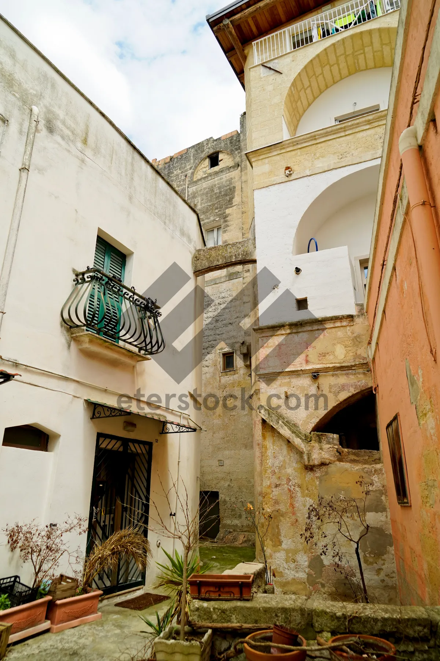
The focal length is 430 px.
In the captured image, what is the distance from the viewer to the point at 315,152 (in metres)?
9.46

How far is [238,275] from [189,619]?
1210cm

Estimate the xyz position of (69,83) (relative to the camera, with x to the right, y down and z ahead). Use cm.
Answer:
(-233, -381, 660)

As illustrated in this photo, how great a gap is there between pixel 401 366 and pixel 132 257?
5080 mm

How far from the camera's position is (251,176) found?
10.7m

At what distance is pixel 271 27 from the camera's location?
443 inches

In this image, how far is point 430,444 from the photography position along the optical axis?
121 inches

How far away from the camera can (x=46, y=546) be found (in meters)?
4.73

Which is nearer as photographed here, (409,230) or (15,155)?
(409,230)

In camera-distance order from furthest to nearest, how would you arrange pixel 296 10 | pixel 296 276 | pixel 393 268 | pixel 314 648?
pixel 296 10
pixel 296 276
pixel 393 268
pixel 314 648

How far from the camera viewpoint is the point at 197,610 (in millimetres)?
3240

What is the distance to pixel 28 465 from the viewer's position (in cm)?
491

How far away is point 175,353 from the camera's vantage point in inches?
336

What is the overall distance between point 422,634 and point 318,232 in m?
8.40

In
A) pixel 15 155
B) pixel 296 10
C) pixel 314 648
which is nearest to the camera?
pixel 314 648

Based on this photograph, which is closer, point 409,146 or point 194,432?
point 409,146

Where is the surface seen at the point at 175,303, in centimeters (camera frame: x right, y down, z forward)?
(-92, -57, 886)

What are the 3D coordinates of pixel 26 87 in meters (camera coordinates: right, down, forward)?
(-2.64, -3.31, 5.82)

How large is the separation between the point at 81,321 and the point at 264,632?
426 cm

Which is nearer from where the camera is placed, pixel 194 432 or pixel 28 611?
pixel 28 611

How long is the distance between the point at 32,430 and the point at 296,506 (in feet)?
13.6

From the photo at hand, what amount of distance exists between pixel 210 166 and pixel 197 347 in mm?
9575

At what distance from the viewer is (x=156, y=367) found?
25.4ft
